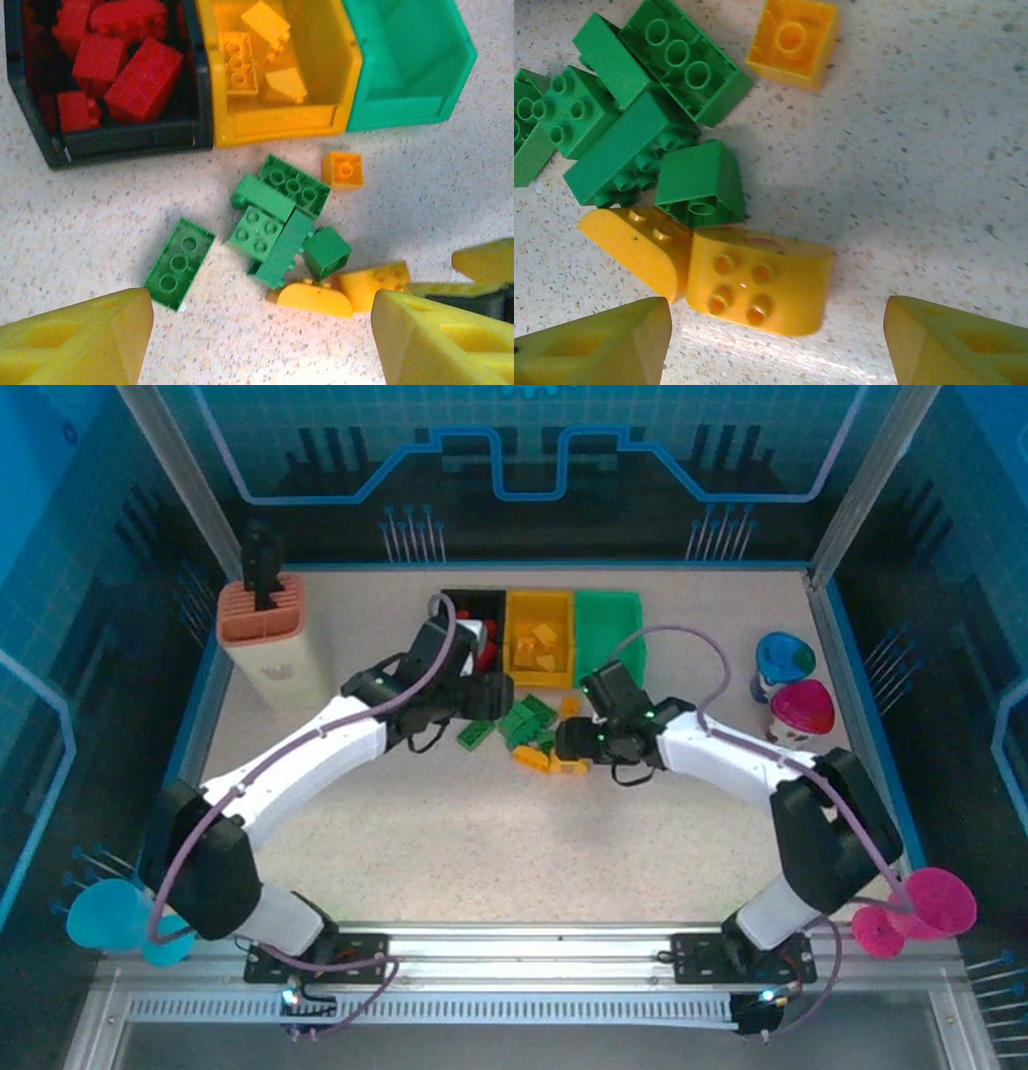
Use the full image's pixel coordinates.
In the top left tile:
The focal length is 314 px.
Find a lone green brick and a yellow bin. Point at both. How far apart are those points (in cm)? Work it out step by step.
Lone green brick: pixel (179, 263), depth ≈ 23.9 cm
Yellow bin: pixel (277, 124), depth ≈ 26.0 cm
Difference in the image plane ≈ 13.5 cm
Depth difference = 26.0 - 23.9 = 2.1 cm
Total distance = √(difference in the image plane² + depth difference²) = √(13.5² + 2.1²) = 13.7 cm
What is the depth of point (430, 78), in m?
0.32
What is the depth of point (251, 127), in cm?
25.3
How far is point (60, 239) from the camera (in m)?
0.24
